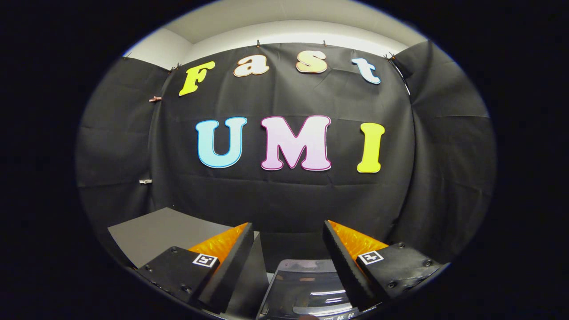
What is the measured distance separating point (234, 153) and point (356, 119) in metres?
0.719

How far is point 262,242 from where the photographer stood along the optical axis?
2.579 feet

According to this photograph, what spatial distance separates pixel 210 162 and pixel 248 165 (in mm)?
240

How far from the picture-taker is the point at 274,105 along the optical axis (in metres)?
0.720

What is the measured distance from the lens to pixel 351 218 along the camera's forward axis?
745 millimetres

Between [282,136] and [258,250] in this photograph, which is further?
[282,136]

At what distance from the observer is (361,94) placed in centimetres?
69.1

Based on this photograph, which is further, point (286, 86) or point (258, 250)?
point (286, 86)

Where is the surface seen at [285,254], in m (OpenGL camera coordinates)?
(-0.023, -0.713, -0.787)

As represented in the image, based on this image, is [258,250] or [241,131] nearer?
[258,250]

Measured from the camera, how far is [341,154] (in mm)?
724

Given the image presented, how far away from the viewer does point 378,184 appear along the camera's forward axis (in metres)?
0.723

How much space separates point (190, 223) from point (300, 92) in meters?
0.864

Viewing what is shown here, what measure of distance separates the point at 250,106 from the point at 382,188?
3.135ft

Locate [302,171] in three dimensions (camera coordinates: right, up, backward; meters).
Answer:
(0.070, -0.052, -0.741)

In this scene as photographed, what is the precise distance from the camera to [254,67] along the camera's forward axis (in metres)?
0.700

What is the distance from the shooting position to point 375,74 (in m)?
0.666

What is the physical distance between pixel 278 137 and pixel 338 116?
35.3 cm

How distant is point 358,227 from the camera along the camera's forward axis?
0.745 metres

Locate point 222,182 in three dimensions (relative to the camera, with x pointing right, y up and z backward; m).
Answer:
(-0.386, -0.126, -0.762)

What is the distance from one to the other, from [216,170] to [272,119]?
1.488 ft
